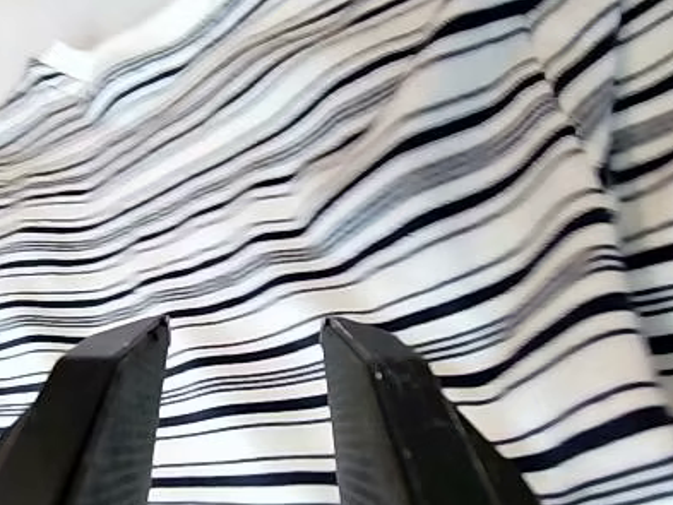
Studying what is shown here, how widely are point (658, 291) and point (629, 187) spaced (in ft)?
0.09

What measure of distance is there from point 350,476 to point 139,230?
18.7 centimetres

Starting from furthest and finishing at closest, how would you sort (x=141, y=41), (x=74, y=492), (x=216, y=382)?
(x=141, y=41) > (x=216, y=382) > (x=74, y=492)

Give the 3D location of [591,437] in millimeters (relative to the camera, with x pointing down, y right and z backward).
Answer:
(38, 52, -112)

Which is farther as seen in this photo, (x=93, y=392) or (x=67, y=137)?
(x=67, y=137)

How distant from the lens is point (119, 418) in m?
0.06

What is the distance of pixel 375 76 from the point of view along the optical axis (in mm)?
186

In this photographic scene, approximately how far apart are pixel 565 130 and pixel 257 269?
0.10 meters

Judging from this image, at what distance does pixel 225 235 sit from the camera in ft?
0.66

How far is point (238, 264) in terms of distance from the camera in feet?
0.62

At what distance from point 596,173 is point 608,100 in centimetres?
2.1

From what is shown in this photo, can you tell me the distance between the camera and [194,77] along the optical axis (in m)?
0.24

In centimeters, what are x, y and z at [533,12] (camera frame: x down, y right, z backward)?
(-6.5, 5.3, -16.0)

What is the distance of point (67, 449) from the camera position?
5.4 cm

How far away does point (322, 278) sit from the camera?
0.554 feet

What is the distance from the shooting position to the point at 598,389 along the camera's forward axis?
4.50 inches

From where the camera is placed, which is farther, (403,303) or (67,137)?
(67,137)

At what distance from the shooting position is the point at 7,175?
0.32 meters

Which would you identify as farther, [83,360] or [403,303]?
[403,303]

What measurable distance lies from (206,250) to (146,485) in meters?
0.14

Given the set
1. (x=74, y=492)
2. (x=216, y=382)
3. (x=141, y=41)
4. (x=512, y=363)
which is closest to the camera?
(x=74, y=492)

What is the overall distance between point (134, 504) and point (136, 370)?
20mm

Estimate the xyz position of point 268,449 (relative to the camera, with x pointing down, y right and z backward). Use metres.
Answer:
(0.064, -0.022, -0.161)
